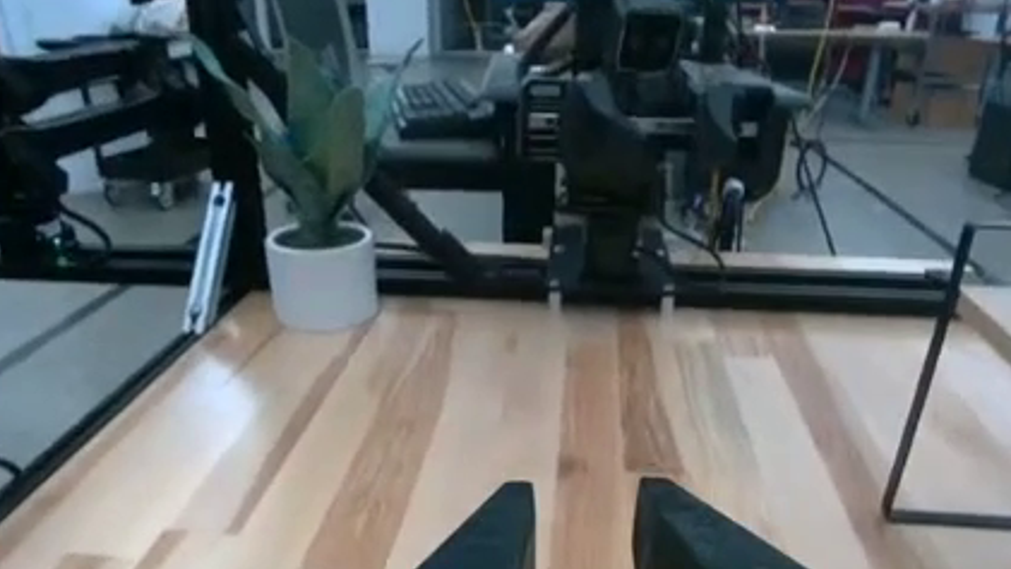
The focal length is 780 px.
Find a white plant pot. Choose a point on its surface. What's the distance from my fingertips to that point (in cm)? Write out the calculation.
Where the fingertips would meet: at (586, 516), depth: about 10.9 cm
White plant pot: at (318, 277), depth: about 72.3 cm
Ahead = object depth - fingertip depth = 72.3 - 10.9 = 61.4 cm
Right of the fingertips: about -19.0 cm
Down from the fingertips: about -11.8 cm
Total distance = sqrt(ahead^2 + right^2 + down^2) = sqrt(61.4^2 + (-19.0)^2 + (-11.8)^2) = 65.3 cm
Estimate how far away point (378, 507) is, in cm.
44.8
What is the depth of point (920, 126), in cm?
419.7
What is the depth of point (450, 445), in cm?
50.8
